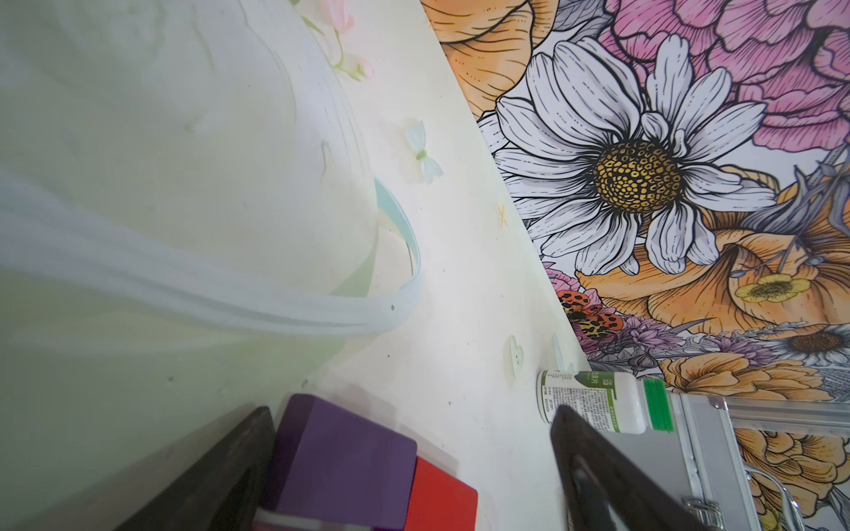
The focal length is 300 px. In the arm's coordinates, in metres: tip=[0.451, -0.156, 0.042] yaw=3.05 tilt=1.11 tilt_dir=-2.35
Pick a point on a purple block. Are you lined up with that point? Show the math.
Purple block: at (340, 455)
Going straight down, the gripper lands at: (361, 415)
Offset right in the picture: about -0.010 m
Offset up in the picture: about -0.010 m
Picture right, in the arm's axes = (cos(yaw), sin(yaw)) = (cos(3.05), sin(3.05)) = (-0.996, 0.091)
Picture up, in the arm's axes = (-sin(yaw), cos(yaw)) = (-0.091, -0.996)
Move = offset right * picture right + offset up * picture up = -0.010 * (-0.996, 0.091) + (-0.010) * (-0.091, -0.996) = (0.011, 0.009) m
New position = tip + move = (0.451, -0.156) + (0.011, 0.009) = (0.462, -0.147) m
Length of the move = sqrt(0.011^2 + 0.009^2) = 0.014 m
Lined up (within 0.02 m)? 0.014 < 0.02, so yes
